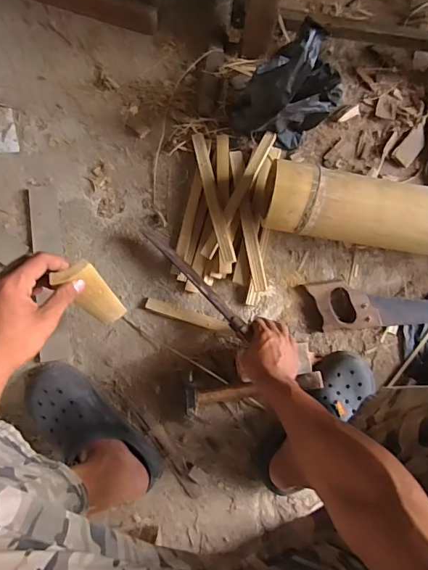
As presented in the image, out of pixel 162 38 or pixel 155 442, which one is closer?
pixel 155 442

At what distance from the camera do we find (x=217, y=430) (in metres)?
0.765

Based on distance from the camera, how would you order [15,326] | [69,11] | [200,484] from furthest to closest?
[69,11] > [200,484] > [15,326]

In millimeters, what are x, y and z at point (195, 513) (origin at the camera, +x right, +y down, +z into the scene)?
(-36, 402, 746)

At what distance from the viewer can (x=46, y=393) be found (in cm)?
67.2

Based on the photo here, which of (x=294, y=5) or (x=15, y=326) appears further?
(x=294, y=5)

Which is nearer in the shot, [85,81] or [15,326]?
[15,326]

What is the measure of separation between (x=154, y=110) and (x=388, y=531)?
2.495 ft

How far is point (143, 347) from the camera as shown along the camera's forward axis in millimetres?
750

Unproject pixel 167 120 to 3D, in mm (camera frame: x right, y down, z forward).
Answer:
(-96, -331, 805)

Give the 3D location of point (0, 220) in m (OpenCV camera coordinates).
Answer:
(-0.413, -0.126, 0.762)

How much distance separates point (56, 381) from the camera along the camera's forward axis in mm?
678

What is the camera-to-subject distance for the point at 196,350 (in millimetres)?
764

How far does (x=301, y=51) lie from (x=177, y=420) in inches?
25.20

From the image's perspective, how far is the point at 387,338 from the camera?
0.819 m

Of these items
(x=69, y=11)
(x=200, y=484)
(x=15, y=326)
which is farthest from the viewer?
(x=69, y=11)

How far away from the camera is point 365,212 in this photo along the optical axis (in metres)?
0.685

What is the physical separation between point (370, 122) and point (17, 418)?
0.885 metres

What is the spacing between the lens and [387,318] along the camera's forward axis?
818 millimetres

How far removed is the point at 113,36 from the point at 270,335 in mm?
704

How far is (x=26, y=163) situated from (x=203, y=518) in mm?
743

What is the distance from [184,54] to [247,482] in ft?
2.796

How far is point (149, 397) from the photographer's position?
30.10 inches
